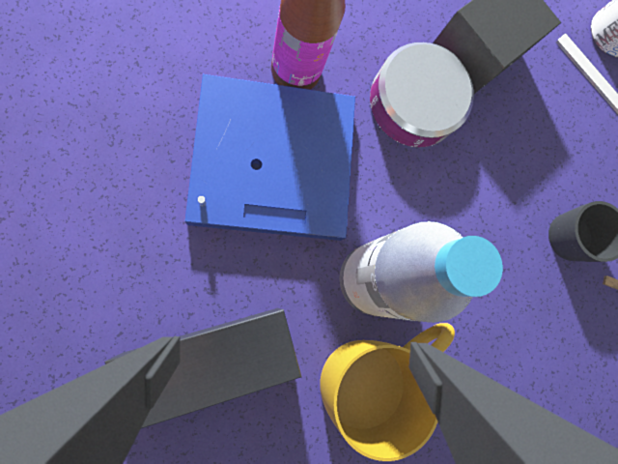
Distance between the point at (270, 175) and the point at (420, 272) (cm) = 17 centimeters
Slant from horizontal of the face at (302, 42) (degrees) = 90 degrees
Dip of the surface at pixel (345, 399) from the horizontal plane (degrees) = 0 degrees
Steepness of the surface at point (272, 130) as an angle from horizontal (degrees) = 0 degrees
